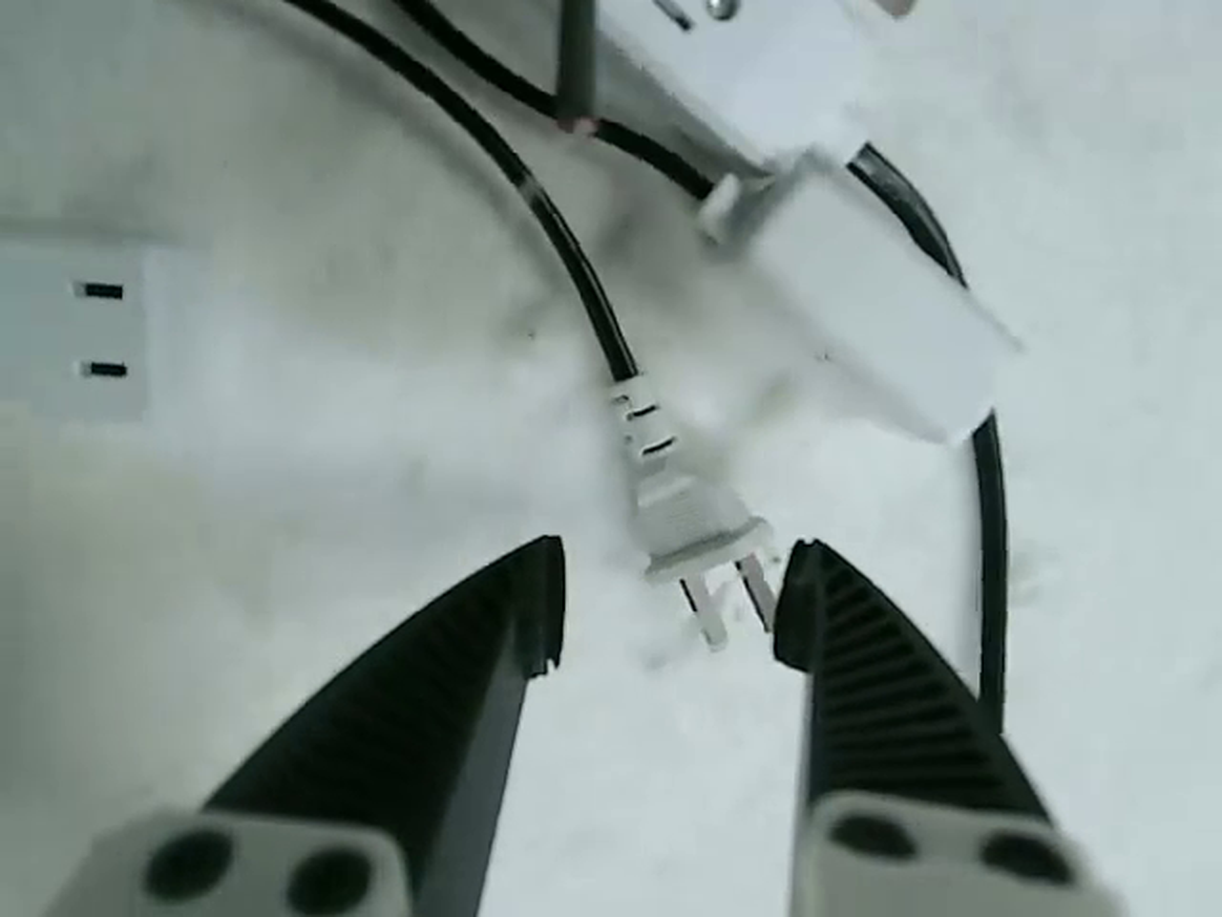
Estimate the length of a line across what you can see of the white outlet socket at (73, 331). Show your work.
Real size: about 2.9 cm
Opposite edges: (69, 418), (78, 241)
Apparent size = sqrt((78 - 69)^2 + (418 - 241)^2) = 177 px
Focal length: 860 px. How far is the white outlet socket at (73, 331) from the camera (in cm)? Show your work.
Distance = focal length * real size / apparent size = 860 * 2.9 / 177 = 14.1 cm
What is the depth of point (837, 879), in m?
0.071
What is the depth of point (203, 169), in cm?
14.2
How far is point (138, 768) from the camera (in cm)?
16.4
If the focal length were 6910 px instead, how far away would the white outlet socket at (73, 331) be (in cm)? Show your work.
Distance = focal length * real size / apparent size = 6910 * 2.9 / 177 = 113.2 cm
